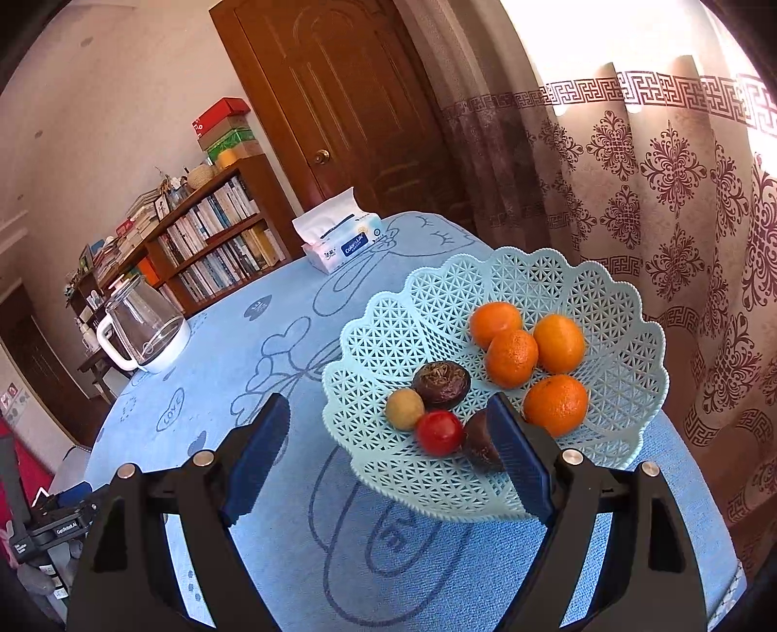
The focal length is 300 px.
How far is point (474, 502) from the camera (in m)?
0.116
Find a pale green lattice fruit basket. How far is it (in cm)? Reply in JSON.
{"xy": [627, 336], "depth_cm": 14.8}
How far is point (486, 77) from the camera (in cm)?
63.2
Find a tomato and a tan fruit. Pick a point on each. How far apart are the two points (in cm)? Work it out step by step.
Tomato: pixel (438, 431), depth: about 16.2 cm
Tan fruit: pixel (404, 410), depth: about 17.9 cm
Offset in the image plane: about 2.1 cm
Depth offset = 17.9 - 16.2 = 1.7 cm
Distance = sqrt(offset in the image plane^2 + depth offset^2) = sqrt(2.1^2 + 1.7^2) = 2.7 cm
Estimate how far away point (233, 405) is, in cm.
30.6
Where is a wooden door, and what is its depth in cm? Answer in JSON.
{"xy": [340, 97], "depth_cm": 106.4}
